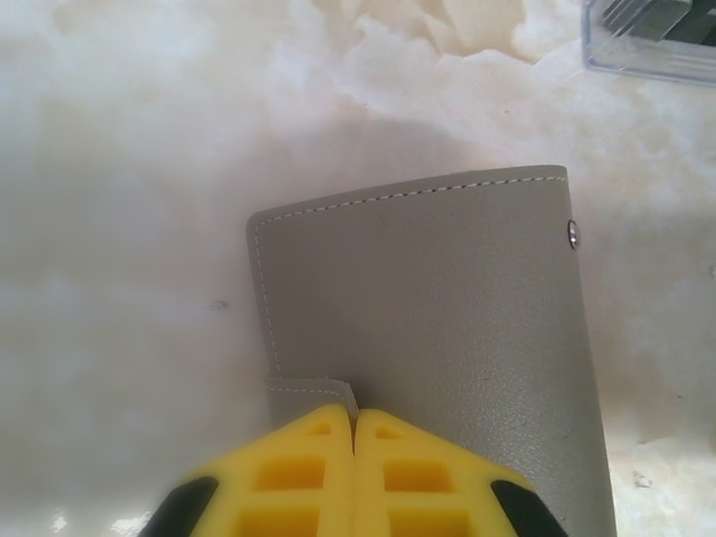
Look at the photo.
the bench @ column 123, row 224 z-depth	124 millimetres.
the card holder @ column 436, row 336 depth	90 millimetres.
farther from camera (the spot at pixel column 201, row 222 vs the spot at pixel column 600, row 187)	The spot at pixel column 600, row 187.
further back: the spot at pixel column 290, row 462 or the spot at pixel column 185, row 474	The spot at pixel column 185, row 474.
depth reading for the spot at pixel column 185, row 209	128 millimetres.
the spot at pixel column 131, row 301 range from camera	123 millimetres.
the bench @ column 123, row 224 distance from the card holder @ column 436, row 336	93 millimetres.
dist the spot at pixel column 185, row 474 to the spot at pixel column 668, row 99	209 millimetres.
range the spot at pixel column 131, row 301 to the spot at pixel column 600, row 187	158 millimetres.
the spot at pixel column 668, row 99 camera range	163 millimetres.
